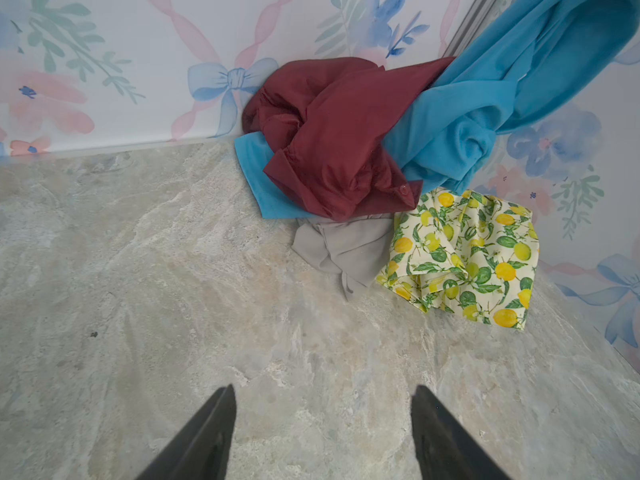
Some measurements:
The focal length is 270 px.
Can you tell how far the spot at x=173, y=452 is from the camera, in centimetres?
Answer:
I'd say 6.4 centimetres.
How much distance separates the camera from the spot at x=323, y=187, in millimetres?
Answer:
It's about 318 millimetres away.
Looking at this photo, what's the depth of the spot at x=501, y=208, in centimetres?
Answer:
Its depth is about 37.7 centimetres.
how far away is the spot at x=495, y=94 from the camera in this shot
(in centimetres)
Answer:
It's 25.5 centimetres away.
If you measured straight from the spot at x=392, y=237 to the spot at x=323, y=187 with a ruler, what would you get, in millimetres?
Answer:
Just about 134 millimetres.
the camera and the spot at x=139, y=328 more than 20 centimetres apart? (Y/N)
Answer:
Y
